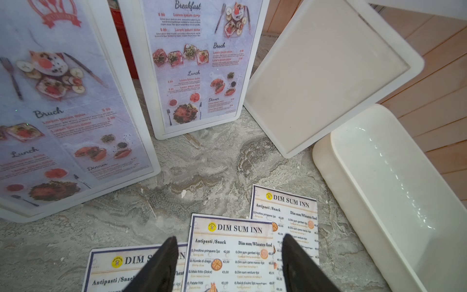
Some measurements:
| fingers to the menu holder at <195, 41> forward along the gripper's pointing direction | 16.5 centimetres |
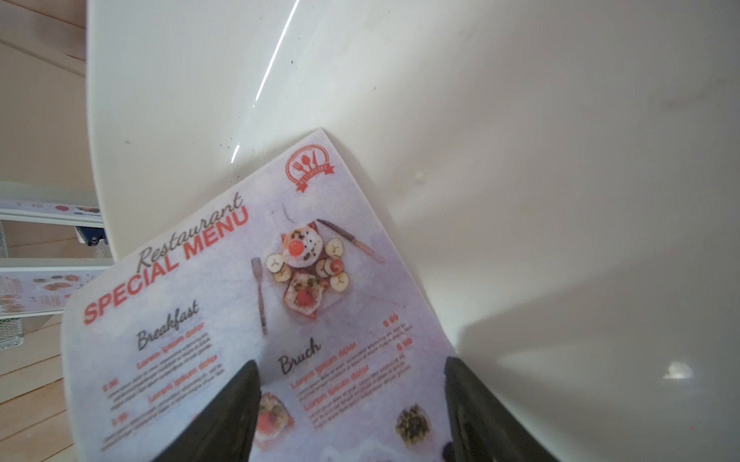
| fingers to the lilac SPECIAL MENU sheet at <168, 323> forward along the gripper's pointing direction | 1.7 centimetres |
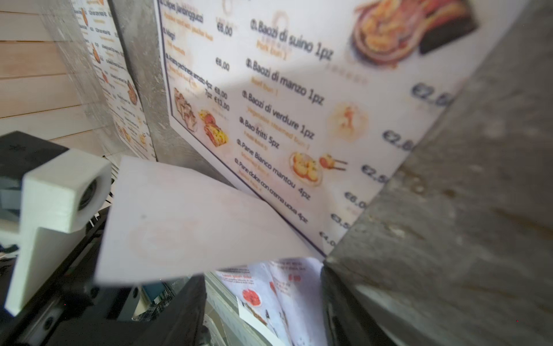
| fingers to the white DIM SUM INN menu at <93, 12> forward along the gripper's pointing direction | 14.4 centimetres |
